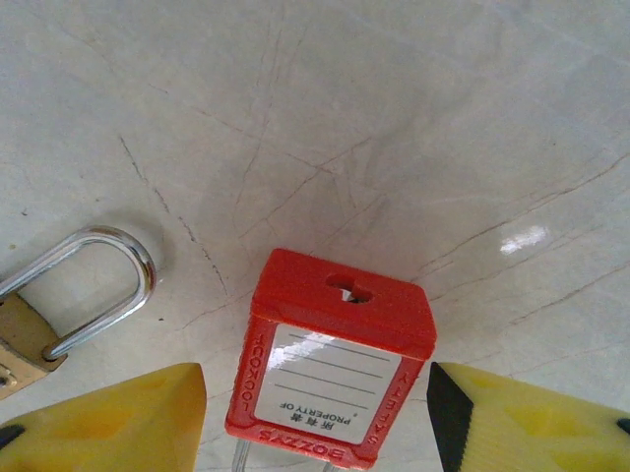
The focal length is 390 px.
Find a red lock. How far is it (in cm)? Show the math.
Position in the image: (340, 338)
Opposite edges: (244, 343), (411, 387)
Size in the image = sqrt((411 - 244)^2 + (387 - 343)^2) = 173 px
Actual size ≈ 3.6 cm
Distance = focal length * actual size / size in the image = 390 * 3.6 / 173 = 8.1 cm
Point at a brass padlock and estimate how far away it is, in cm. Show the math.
Position in the image: (33, 351)
Opposite edges: (32, 263), (84, 340)
Size in the image = sqrt((84 - 32)^2 + (340 - 263)^2) = 93 px
Actual size ≈ 2.5 cm
Distance = focal length * actual size / size in the image = 390 * 2.5 / 93 = 10.5 cm
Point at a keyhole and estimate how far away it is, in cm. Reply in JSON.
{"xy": [352, 294], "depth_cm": 8.6}
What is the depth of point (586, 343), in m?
0.098
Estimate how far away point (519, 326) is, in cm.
9.8
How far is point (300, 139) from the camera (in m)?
0.083
